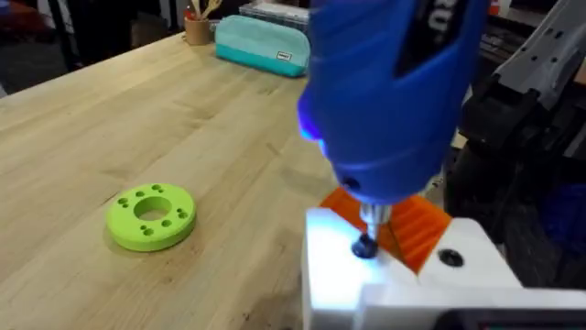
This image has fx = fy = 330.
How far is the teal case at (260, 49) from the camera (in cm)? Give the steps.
Actual size ≈ 9.4 cm
Edge pixels: (256, 67), (268, 22)
Apparent size = √((268 − 256)² + (67 − 22)²) = 47 px
Distance = focal length × actual size / apparent size = 330 × 9.4 / 47 = 66.0 cm
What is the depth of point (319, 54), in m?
0.081
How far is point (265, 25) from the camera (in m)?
0.687
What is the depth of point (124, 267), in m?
0.305
